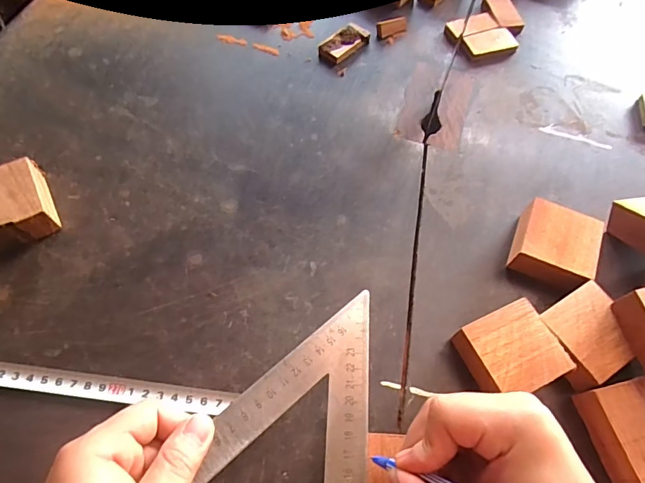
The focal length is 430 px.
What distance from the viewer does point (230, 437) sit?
251 mm

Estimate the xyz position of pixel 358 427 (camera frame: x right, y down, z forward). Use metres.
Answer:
(0.022, 0.113, 0.261)

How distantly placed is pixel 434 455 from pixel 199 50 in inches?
16.82

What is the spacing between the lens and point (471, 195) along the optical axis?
379mm

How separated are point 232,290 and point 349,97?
227 millimetres

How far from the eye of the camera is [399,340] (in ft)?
1.035

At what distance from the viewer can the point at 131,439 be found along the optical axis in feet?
0.748

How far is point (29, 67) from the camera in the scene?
0.426 metres

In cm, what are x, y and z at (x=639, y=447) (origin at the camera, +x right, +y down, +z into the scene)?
(19.3, 12.5, 26.1)

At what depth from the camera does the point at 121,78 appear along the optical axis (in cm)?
42.6

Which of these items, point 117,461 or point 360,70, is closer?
point 117,461

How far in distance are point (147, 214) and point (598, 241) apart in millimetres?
356

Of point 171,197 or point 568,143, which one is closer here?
point 171,197

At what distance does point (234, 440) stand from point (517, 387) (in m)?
0.180

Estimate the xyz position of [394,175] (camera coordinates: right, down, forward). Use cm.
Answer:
(6.4, -5.9, 38.3)

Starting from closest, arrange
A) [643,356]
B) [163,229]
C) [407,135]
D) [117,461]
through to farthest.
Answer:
[117,461], [643,356], [163,229], [407,135]

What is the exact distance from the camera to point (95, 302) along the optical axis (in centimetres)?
31.9

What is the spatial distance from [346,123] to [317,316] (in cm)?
19.4

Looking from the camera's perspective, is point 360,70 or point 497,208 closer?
point 497,208

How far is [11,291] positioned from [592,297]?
0.426m

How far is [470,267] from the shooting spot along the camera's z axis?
1.134 feet

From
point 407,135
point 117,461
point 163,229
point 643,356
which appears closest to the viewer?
point 117,461

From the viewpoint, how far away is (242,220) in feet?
1.170
